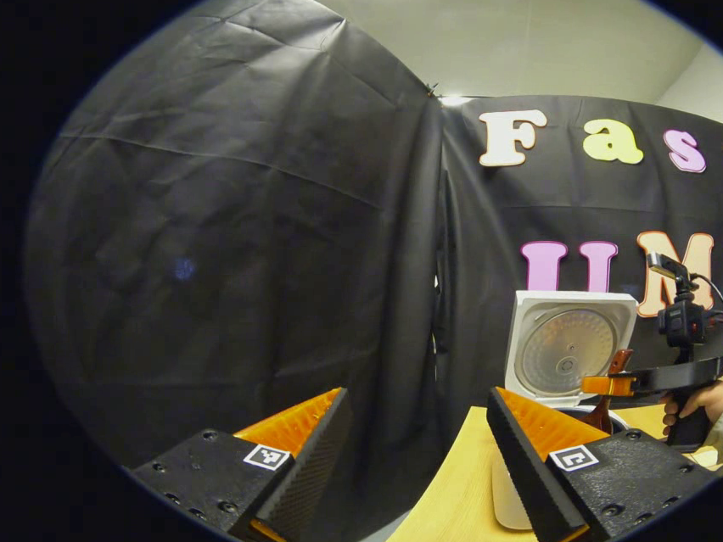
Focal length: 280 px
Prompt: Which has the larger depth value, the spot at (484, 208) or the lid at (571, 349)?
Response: spot at (484, 208)

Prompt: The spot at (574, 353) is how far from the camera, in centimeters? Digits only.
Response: 33.9

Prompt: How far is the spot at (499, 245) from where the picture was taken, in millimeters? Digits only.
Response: 796

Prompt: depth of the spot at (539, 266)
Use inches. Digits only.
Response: 28.1

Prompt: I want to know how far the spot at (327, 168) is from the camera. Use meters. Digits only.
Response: 0.481

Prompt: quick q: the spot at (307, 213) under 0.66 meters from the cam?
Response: Yes

